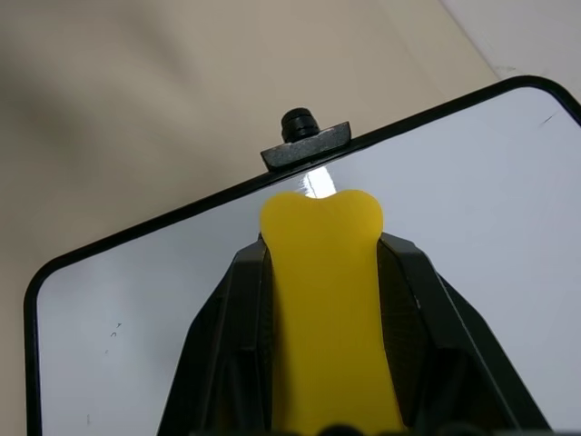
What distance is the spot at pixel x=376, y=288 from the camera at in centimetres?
9.0 centimetres
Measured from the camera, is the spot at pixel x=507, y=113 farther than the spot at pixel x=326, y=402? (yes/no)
Yes
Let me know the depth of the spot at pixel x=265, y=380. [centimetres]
6.5 centimetres
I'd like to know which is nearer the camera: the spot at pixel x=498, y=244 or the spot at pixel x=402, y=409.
The spot at pixel x=402, y=409
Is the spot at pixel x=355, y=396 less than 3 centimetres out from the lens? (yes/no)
No
